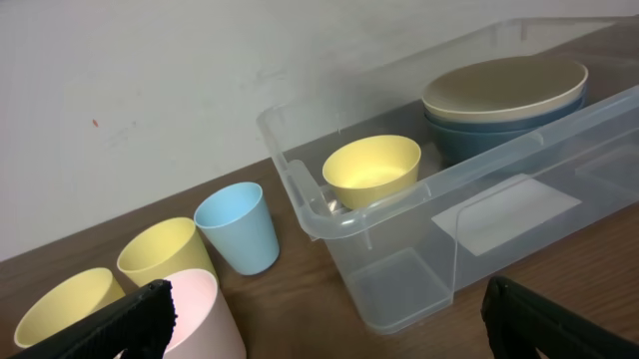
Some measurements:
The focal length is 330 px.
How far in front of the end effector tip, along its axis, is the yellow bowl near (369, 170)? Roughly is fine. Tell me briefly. 0.33 m more.
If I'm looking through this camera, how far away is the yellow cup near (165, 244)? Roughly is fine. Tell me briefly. Looks like 0.35 m.
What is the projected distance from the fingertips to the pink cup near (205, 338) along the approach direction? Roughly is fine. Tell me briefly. That'd be 0.08 m.
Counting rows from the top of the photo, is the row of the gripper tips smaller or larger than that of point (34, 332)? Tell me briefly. The row number is smaller for the gripper tips.
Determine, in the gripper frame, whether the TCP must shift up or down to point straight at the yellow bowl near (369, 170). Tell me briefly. Go down.
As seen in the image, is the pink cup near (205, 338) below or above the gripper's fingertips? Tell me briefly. In the image, the pink cup near (205, 338) is below the gripper's fingertips.
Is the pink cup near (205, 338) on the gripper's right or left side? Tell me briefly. The answer is left.
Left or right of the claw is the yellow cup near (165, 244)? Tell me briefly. Left, no doubt.
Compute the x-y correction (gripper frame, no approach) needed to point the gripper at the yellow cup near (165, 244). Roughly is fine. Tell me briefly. Go 0.17 m left and 0.14 m down.
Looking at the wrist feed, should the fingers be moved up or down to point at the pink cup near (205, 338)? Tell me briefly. Looks like down.
